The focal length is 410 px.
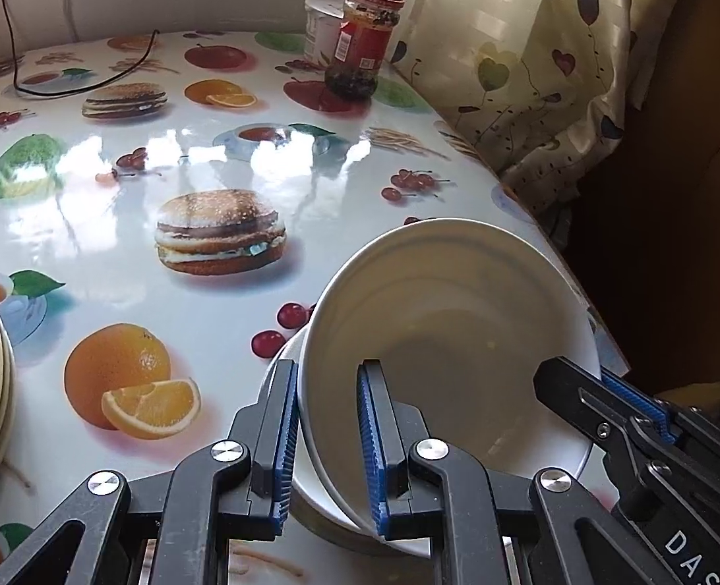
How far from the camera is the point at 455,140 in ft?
1.476

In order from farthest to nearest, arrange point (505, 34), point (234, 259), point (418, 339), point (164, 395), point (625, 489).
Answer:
point (505, 34), point (234, 259), point (164, 395), point (418, 339), point (625, 489)

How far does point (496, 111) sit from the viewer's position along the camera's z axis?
0.568 meters

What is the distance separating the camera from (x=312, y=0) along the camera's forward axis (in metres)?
0.436

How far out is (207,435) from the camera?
7.61 inches

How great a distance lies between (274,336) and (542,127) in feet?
1.962

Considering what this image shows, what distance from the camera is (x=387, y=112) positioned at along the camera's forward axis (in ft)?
1.472

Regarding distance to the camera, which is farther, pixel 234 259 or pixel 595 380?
pixel 234 259

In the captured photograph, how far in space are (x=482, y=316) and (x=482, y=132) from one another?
517mm

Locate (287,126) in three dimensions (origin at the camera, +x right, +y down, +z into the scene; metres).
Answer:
(-0.071, -0.166, 0.376)

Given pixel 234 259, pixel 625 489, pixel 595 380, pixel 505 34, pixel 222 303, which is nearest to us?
pixel 625 489

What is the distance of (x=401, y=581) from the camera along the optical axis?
17.5cm

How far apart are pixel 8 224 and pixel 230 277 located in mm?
186

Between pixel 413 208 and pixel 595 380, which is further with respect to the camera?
pixel 413 208

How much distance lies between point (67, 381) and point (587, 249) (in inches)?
42.87

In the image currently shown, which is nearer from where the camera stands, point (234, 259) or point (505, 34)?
point (234, 259)

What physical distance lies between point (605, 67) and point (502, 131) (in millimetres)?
215

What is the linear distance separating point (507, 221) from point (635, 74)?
2.475 ft

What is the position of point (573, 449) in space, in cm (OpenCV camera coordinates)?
(8.2, 6.0, 13.0)

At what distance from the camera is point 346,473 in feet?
0.374

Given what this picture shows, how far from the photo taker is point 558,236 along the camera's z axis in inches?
29.73

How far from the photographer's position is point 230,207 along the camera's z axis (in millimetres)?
289

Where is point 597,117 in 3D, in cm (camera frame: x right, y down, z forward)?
(40.2, -28.0, 54.3)
